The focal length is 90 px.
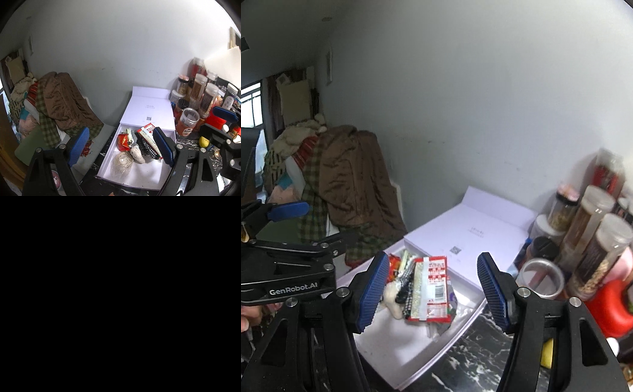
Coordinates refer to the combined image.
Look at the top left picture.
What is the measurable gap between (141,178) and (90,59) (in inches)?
27.91

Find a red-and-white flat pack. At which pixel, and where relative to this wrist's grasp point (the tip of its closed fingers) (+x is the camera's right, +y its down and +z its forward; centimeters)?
(148,134), offset (9.2, 7.0, 14.6)

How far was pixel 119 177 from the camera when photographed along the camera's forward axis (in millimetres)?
230

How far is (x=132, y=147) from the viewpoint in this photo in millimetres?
272

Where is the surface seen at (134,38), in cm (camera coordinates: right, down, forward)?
(7.5, -33.2, 39.5)

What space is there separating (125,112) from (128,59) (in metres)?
0.30

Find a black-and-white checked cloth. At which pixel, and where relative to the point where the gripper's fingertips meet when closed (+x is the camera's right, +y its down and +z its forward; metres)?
(149, 148), offset (0.088, 0.106, 0.114)

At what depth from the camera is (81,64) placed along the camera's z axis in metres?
0.63

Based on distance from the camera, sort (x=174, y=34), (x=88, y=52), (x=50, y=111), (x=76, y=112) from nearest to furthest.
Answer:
(x=174, y=34) → (x=50, y=111) → (x=88, y=52) → (x=76, y=112)

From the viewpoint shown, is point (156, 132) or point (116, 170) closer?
point (156, 132)

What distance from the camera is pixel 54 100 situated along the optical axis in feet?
1.73

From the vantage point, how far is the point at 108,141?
368 mm

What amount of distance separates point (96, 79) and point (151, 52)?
0.43 metres

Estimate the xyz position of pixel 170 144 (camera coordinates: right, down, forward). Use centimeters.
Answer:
(5.0, 4.2, 7.5)

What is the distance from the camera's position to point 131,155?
0.26m

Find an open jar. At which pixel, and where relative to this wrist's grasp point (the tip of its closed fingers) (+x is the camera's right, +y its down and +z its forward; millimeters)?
(188,123), offset (262, 46, 147)

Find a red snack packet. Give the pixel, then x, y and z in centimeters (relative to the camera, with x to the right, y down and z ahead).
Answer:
(122, 142), at (0.9, 13.9, 29.6)

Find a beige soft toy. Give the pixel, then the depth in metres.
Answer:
(137, 155), 0.242 metres

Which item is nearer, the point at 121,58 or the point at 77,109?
the point at 121,58

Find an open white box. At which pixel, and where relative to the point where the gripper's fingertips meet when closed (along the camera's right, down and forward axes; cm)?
(150, 170), offset (10.4, 19.9, 10.9)

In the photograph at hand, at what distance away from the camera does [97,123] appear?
0.80 meters

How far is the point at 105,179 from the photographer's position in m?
0.22

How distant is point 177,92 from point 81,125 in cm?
73.8
